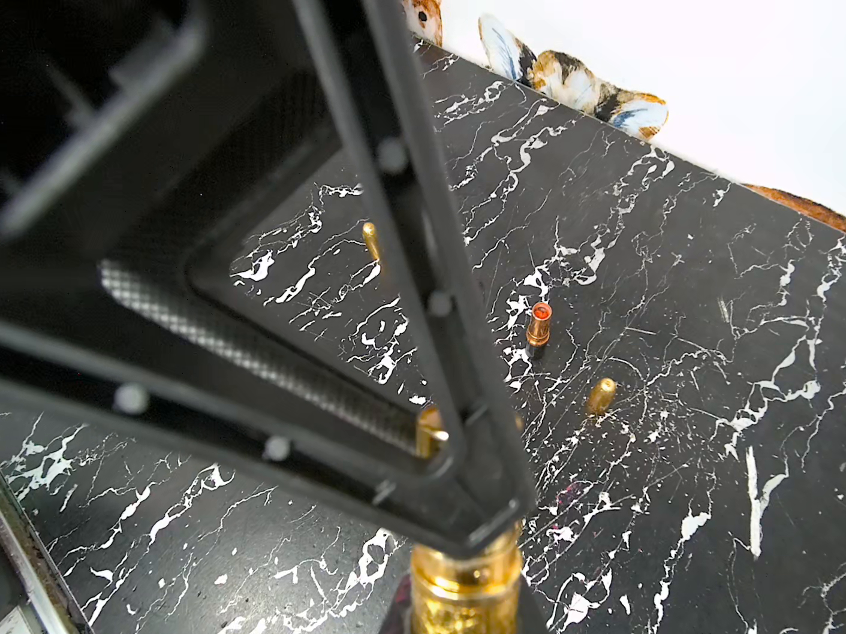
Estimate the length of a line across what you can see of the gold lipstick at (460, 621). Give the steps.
Actual size: about 1.8 cm
Opposite edges: (411, 621), (516, 621)
Size in the image = 516 - 411 = 105 px
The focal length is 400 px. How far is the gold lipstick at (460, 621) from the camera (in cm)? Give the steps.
Depth = focal length * actual size / size in the image = 400 * 1.8 / 105 = 6.9 cm
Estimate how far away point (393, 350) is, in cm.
39.7
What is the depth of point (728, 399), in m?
0.355
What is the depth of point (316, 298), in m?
0.428
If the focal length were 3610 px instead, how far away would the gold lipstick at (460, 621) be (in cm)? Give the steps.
Depth = focal length * actual size / size in the image = 3610 * 1.8 / 105 = 61.9 cm
